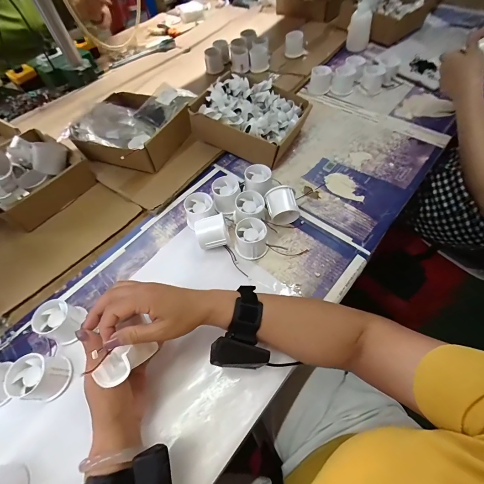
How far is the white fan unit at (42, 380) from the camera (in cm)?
35.7
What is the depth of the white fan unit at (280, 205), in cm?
48.2
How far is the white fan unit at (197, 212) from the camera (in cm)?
48.7
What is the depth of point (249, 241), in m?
0.43
